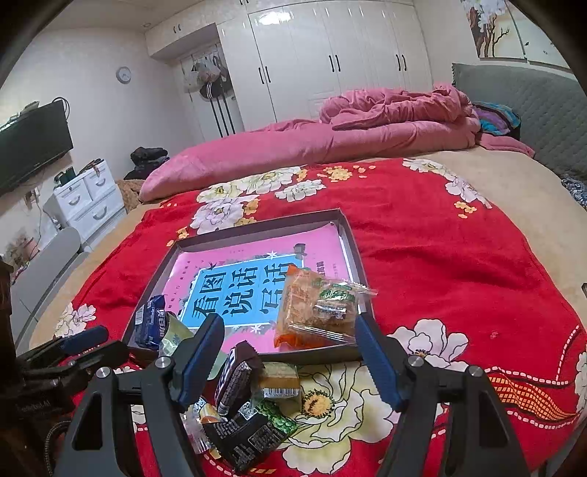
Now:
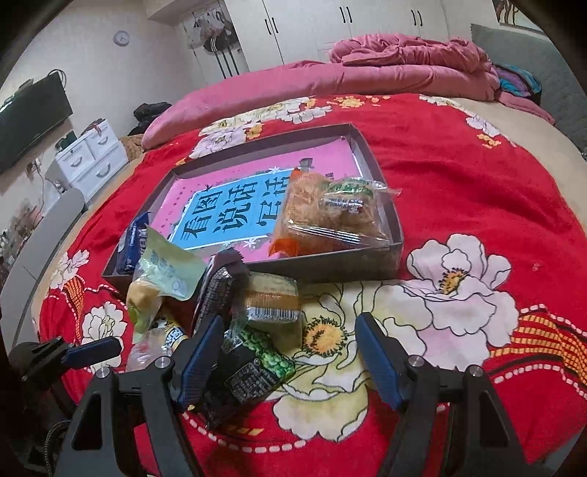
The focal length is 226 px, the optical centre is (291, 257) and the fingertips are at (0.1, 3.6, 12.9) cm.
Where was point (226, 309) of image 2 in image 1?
[246, 389]
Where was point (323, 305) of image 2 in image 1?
[316, 381]
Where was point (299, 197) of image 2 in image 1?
[297, 297]
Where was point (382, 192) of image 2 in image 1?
[363, 293]
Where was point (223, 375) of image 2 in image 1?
[246, 435]
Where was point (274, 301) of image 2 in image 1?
[281, 383]
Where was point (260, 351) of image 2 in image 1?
[271, 416]
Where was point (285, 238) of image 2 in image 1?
[287, 333]
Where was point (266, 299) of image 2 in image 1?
[275, 382]
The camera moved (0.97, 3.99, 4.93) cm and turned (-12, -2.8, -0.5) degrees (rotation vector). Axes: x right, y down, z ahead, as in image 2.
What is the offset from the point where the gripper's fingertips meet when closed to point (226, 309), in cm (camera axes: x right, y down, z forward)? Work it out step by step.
Same point in image 1: (246, 389)
Lens distortion: too large to triangulate
Depth: about 12.8 cm
Right of the camera: about -3.8 cm
Down from the camera: about 3.1 cm
Offset = (right, down, depth) - fingertips = (-3.8, 3.1, 12.8) - (0.1, 3.6, 12.9) = (-3.9, -0.5, -0.1) cm
Would the fingertips close on that exact spot? maybe
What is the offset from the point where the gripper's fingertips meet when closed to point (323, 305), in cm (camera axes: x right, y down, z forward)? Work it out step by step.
Same point in image 1: (316, 381)
Lens distortion: too large to triangulate
Depth: about 14.9 cm
Right of the camera = (x - centre x) * depth / focal length = (323 - 291) * 14.9 / 226 = 2.1 cm
Down from the camera = (y - centre y) * depth / focal length = (305 - 257) * 14.9 / 226 = 3.2 cm
Offset = (right, down, depth) - fingertips = (2.1, 3.2, 14.9) - (0.1, 3.6, 12.9) = (2.0, -0.4, 2.0) cm
Would the fingertips close on that exact spot? no
